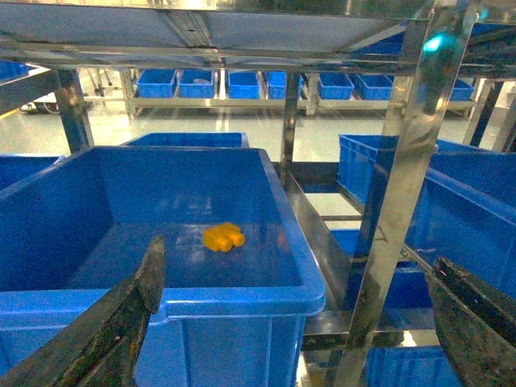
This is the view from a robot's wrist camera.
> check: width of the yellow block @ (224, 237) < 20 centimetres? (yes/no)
yes
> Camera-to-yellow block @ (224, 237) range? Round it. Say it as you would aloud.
sixty-one centimetres
